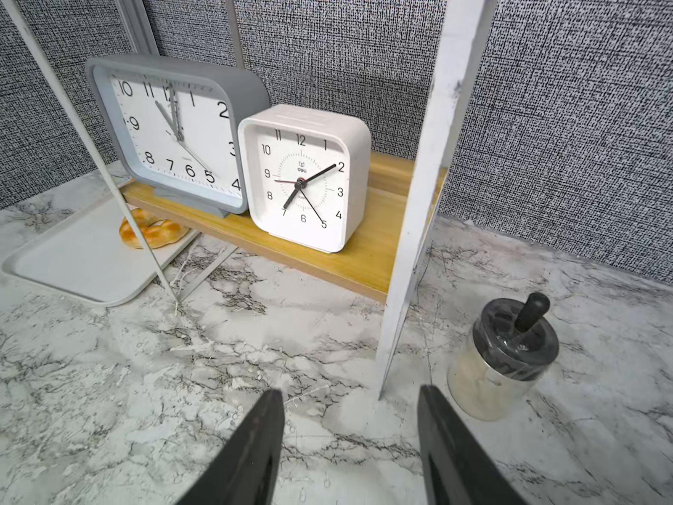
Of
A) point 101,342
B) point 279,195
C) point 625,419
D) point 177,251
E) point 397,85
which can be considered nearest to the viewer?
point 279,195

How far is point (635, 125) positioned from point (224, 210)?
1.785 feet

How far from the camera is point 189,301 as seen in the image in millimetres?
400

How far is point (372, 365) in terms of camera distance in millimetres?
335

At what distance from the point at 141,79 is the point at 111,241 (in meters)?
0.355

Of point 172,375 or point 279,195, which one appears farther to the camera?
point 172,375

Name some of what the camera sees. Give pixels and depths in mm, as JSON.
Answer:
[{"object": "black-lidded jar", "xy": [508, 363], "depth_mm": 226}, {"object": "grey clock", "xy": [176, 130], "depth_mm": 236}, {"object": "square white clock", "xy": [302, 179], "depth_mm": 206}]

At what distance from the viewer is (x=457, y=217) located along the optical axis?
56.1cm

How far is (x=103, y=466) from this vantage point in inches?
10.74

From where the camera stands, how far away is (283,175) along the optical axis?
0.215 m

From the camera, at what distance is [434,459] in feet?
0.264

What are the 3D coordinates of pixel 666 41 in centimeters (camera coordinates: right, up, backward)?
(39.8, 23.6, -31.3)

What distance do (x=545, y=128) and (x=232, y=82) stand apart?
46.2cm

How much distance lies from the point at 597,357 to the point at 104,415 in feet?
1.842

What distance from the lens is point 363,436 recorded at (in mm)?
285

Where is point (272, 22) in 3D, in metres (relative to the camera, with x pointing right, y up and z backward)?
(-0.123, 0.415, -0.542)

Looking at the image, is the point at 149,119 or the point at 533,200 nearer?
the point at 149,119

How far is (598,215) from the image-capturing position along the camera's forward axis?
444 mm
